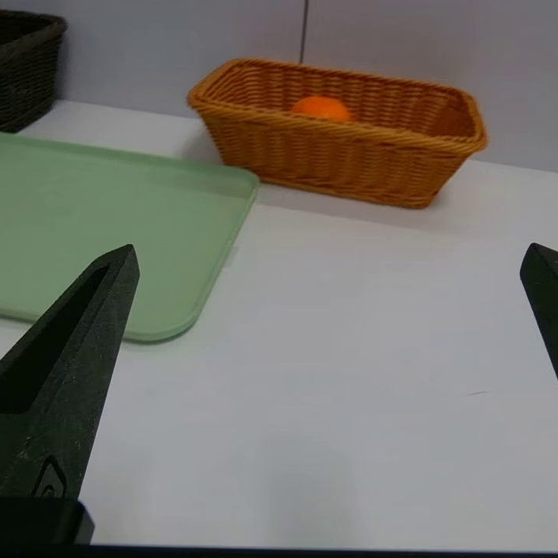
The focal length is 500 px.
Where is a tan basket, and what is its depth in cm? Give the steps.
Position in the image: (385, 157)
Edges: (198, 113), (472, 152)
Size in pixels = sqrt((472 - 198)^2 + (152 - 113)^2) = 277 px
True size ≈ 25.5 cm
Depth = focal length * true size / size in pixels = 500 * 25.5 / 277 = 46.0 cm
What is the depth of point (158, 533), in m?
0.239
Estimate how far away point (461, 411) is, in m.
0.314
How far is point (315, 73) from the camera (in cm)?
59.2
